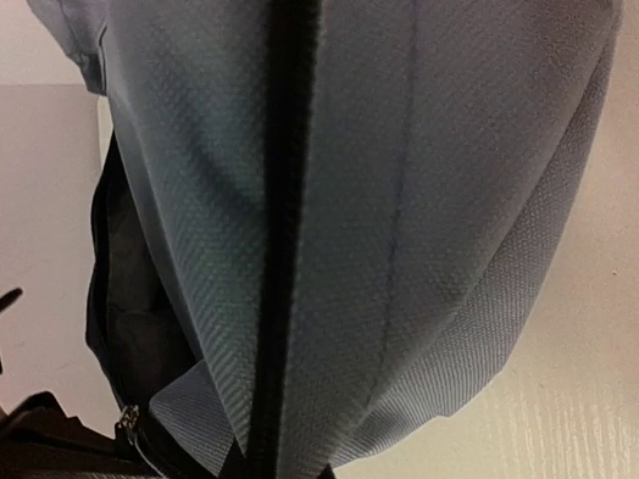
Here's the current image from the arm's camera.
Q: Using depth, how far is the spot at pixel (588,306) from the spot at pixel (45,417) (inches)? Leave out the unit.
A: 8.5
Q: what is distance of the spot at pixel (610,412) to the camera
Report lengths in inches. Leave out the unit.
A: 4.4
Q: Tell me if the spot at pixel (557,241) is beyond 7.4 inches from the camera. Write 1 for yes and 0 for no.
A: 0
Q: Of the spot at pixel (51,228) and the spot at pixel (588,306), which one is farther from the camera?
A: spot at pixel (51,228)
Q: What's the camera's distance to the spot at pixel (45,417) (inches)? Leave out the unit.
A: 5.7
Q: Please tell me the depth of the spot at pixel (142,457) as seen from the camera. Report lengths in inches. Leave out the unit.
A: 5.1
